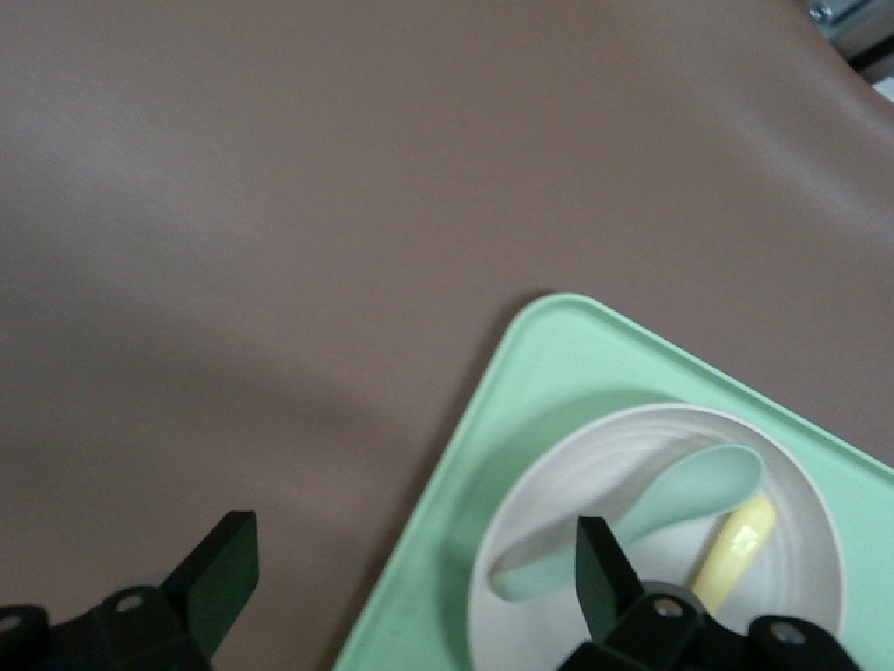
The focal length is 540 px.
Q: The gripper needs to line up with the tray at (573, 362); what side-to-side move does that take, in centimetres? Roughly is fine. Leave out the unit. Positive means right.
A: 7
Q: Is the separation between the plate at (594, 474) and the tool tip below 30 cm?
A: Yes.
Q: How far is the spoon at (715, 478) from where the picture was taken, in centimetres? Roughly is fine. Leave out the unit.
A: 27
Q: Give the along-axis distance from the fingertip plane to the tray. Use centimetres. Roughly is fine. Leave out the unit.
A: 12
Q: Is the spoon at (715, 478) left or right of the gripper, and by how much, in centimetres? Roughly is fine. Leave out the unit. Positive means right.
A: 14
